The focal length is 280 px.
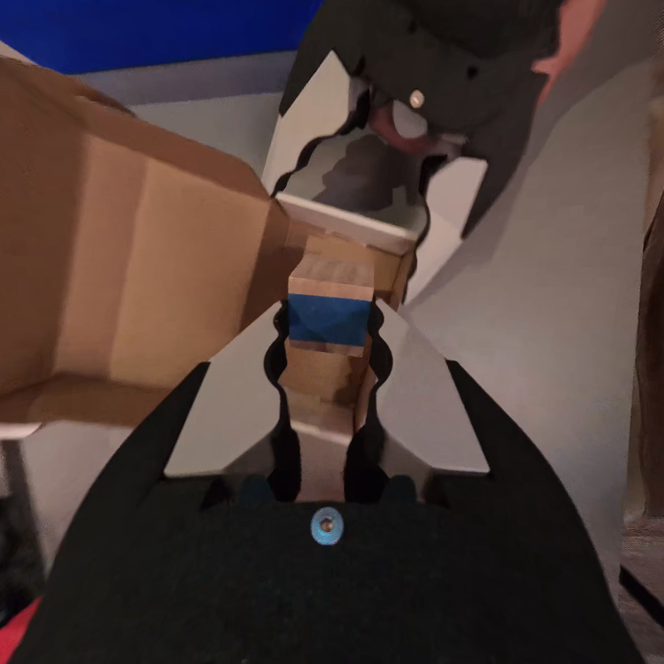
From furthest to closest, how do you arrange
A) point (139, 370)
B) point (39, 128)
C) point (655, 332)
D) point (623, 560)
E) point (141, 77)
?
1. point (623, 560)
2. point (655, 332)
3. point (141, 77)
4. point (139, 370)
5. point (39, 128)

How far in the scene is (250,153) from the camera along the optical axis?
23.5cm

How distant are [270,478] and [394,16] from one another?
1.043 ft

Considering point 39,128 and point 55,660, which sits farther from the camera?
point 39,128

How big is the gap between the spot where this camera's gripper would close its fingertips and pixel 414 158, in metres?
0.163

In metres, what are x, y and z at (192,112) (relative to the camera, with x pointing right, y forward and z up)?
(-0.117, 0.234, 0.184)

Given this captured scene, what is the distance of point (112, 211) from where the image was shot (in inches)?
6.45

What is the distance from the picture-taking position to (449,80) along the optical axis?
0.391 feet

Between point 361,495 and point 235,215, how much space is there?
0.260 meters

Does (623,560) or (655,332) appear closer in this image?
(655,332)

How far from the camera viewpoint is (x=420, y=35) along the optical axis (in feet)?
0.373

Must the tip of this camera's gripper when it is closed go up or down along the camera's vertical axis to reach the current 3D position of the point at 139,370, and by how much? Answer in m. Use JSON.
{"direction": "down", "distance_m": 0.040}

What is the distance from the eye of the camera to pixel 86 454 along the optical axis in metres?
0.278

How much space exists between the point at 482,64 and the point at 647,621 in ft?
5.982

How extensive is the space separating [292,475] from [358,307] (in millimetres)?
209

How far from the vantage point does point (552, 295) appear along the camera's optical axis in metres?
0.235

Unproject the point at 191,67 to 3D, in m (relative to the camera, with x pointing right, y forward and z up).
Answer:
(-0.115, 0.229, 0.217)

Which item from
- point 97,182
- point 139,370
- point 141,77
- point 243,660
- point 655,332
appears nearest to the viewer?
point 243,660

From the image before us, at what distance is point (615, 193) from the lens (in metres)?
0.222

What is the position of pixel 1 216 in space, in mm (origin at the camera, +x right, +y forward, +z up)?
(-150, 126, 52)

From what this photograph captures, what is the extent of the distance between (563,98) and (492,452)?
0.293m

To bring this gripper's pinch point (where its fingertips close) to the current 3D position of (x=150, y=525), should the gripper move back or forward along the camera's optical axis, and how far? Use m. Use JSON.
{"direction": "back", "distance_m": 0.100}

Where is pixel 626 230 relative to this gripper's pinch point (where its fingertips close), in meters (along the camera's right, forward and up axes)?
(0.237, 0.072, 0.068)

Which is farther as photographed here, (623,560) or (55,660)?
(623,560)

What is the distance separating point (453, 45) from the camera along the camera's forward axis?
11.2cm

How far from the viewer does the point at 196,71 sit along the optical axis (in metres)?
0.229

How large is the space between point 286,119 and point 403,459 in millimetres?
177
